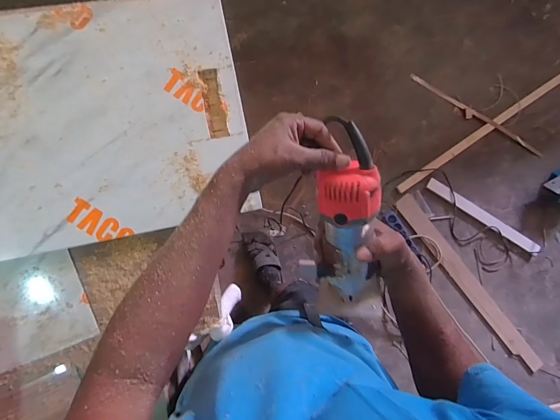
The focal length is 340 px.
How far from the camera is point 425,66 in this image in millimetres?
1671

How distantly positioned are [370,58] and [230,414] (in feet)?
5.116

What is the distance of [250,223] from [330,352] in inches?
40.95

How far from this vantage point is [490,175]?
1623 mm

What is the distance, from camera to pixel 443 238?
1.572 metres

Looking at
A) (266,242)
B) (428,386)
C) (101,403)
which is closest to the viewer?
(101,403)

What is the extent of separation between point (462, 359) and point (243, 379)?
11.33 inches

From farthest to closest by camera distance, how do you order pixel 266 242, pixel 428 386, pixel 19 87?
pixel 266 242 > pixel 19 87 > pixel 428 386

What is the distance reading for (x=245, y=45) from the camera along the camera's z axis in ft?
4.855

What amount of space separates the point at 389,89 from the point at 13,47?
1360 mm

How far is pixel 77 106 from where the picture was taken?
0.566 meters

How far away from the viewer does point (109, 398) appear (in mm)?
281

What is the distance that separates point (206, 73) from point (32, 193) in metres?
0.354

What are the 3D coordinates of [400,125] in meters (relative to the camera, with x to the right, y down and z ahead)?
(0.546, -0.383, 1.515)

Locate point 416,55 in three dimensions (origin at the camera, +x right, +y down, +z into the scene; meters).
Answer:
(0.675, -0.765, 1.652)

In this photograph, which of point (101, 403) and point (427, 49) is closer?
point (101, 403)

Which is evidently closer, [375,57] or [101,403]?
[101,403]

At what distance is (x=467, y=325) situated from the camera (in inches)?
62.66

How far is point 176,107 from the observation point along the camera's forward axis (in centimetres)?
58.5

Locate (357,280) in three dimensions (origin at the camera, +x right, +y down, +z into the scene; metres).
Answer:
(0.105, 0.095, 0.456)

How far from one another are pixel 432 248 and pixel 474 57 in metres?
0.953

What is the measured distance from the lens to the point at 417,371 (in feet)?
1.536

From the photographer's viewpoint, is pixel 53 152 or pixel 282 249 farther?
pixel 282 249
